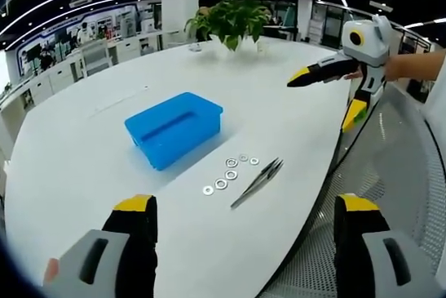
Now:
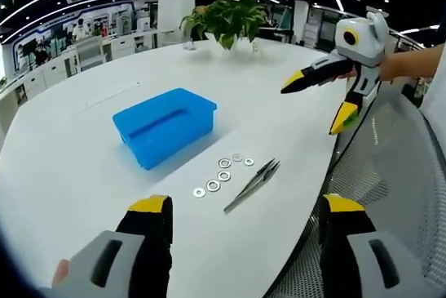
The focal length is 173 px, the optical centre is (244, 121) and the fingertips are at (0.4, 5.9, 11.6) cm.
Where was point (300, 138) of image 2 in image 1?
[304, 137]
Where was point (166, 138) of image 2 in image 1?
[176, 141]
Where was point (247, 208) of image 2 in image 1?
[252, 204]
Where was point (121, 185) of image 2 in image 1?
[133, 186]
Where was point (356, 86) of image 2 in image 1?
[364, 85]
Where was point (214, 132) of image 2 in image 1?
[221, 134]
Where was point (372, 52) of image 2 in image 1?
[377, 53]
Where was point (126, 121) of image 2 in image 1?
[138, 125]
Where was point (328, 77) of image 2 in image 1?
[333, 75]
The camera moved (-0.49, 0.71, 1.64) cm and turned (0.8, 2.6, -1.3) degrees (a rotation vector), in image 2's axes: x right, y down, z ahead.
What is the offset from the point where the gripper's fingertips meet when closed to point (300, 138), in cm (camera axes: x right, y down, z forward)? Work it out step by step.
In image 1: (304, 137)
Lens distortion: small
Corrected for the turn = (304, 137) rotated by (-0.8, -2.6, 1.3) degrees = (295, 140)
Shift in x = 295 − 300 = -5 px, too small to triangulate
Depth ≈ 33.3 cm
Right of the camera ≈ 11.2 cm
Down from the camera ≈ 3.3 cm
From the fingertips = (right, down, depth) − fingertips = (11.2, 3.3, 33.3) − (0.4, 5.9, 11.6) = (10.8, -2.6, 21.7) cm
Between the fingers? no
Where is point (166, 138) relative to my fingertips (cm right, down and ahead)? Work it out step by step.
In image 1: (176, 141)
Lens distortion: small
Corrected for the turn = (176, 141) rotated by (-0.8, -2.6, 1.3) degrees = (166, 142)
Shift in y = 142 − 138 = 4 px, too small to triangulate
Depth ≈ 23.8 cm
Right of the camera ≈ -11.6 cm
Down from the camera ≈ 2.5 cm
From the fingertips = (right, down, depth) − fingertips = (-11.6, 2.5, 23.8) − (0.4, 5.9, 11.6) = (-12.0, -3.4, 12.2) cm
Between the fingers? no
